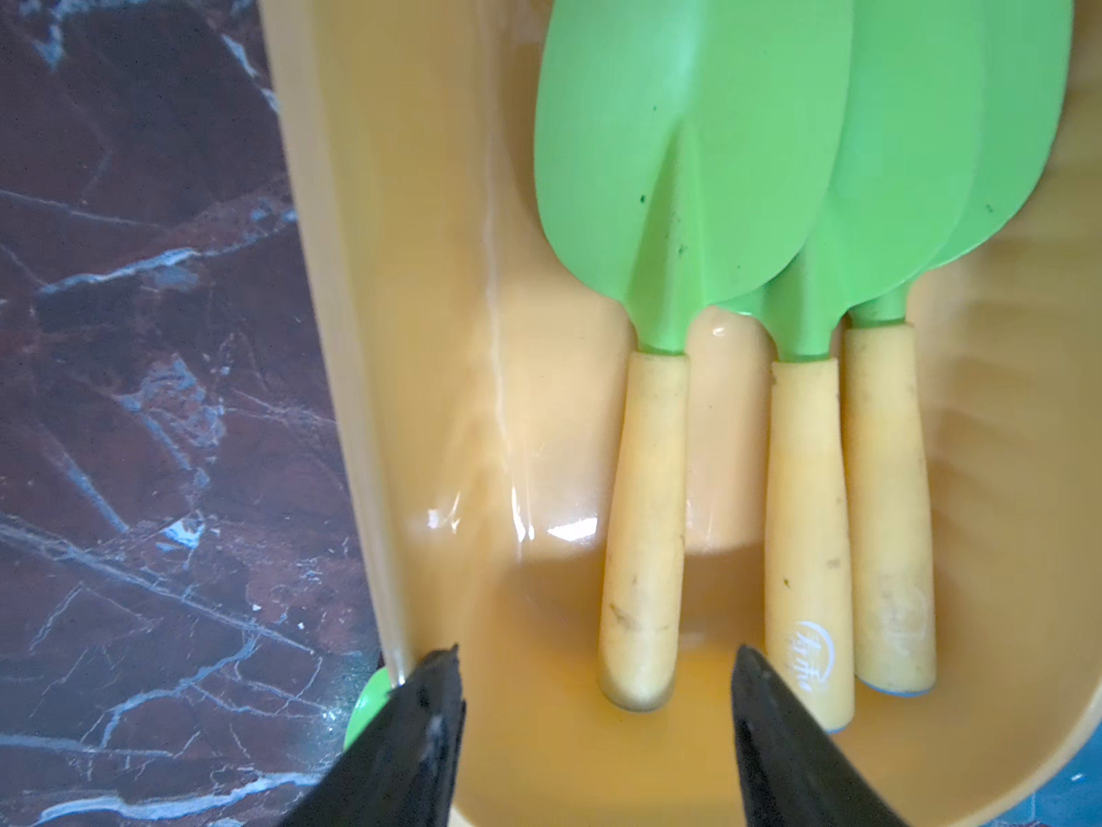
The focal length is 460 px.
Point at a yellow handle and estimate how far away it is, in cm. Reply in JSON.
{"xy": [809, 581], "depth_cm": 13.0}
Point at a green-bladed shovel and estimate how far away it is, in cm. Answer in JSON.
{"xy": [896, 196], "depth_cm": 11.2}
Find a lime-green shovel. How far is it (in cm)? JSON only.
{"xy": [689, 96], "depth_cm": 10.0}
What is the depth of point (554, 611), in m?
0.160
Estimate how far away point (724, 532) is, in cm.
16.0
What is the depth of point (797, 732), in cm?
7.0
